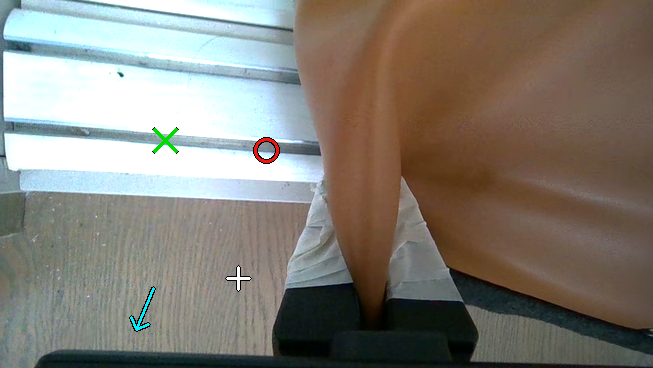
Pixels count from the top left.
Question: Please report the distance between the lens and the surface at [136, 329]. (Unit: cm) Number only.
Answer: 26

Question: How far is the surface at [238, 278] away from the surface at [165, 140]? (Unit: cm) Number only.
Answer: 13

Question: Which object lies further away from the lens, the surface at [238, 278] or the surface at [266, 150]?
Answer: surface at [238, 278]

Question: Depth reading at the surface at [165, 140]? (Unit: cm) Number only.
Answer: 19

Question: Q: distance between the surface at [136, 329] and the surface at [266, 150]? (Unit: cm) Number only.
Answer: 19

